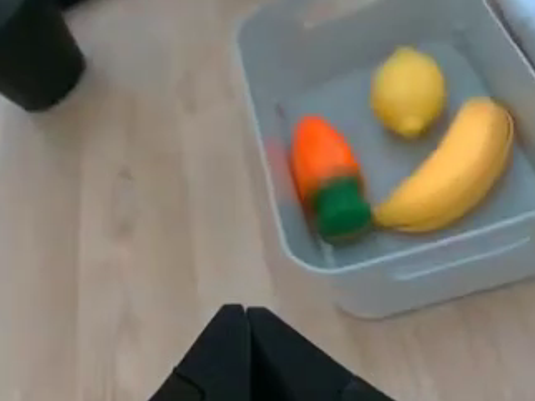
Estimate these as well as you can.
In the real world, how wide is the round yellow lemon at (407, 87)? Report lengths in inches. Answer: roughly 1.7 inches
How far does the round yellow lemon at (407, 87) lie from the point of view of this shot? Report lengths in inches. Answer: Depth: 11.7 inches.
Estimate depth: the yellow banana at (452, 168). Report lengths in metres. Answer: Estimated at 0.276 metres.
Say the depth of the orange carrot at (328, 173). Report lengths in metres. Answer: The camera is 0.296 metres from the orange carrot at (328, 173).
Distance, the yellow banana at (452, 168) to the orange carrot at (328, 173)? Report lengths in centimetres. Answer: I get 6.3 centimetres.
